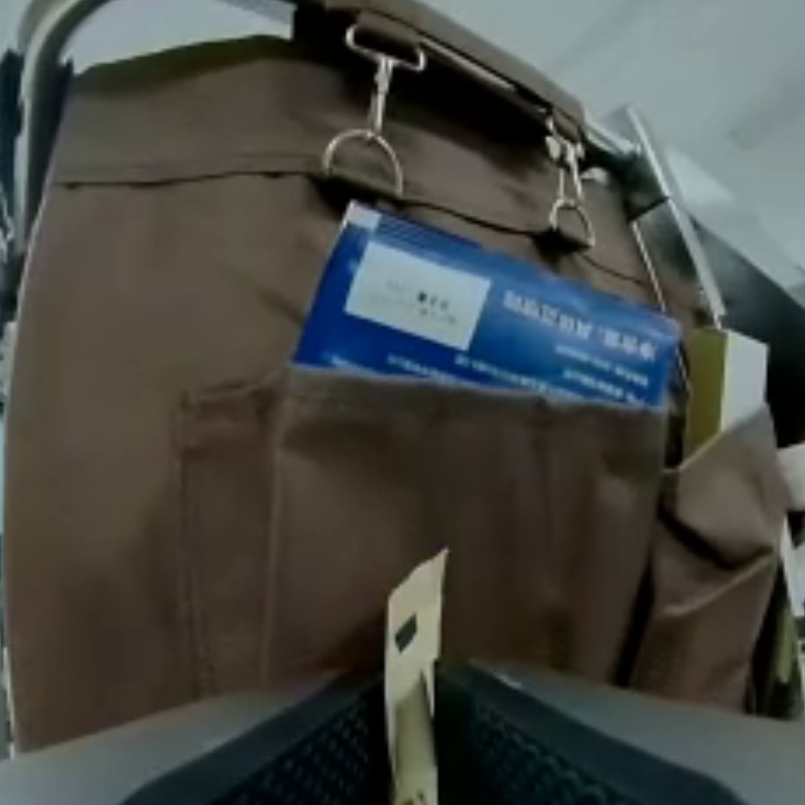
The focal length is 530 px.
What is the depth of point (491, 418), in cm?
11.2
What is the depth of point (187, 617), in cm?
11.9
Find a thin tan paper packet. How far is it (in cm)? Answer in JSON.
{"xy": [418, 624], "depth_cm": 10.8}
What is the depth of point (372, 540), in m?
0.103
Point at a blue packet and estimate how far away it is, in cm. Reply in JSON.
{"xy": [488, 316], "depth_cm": 12.9}
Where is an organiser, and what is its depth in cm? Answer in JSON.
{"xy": [176, 523], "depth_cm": 12.5}
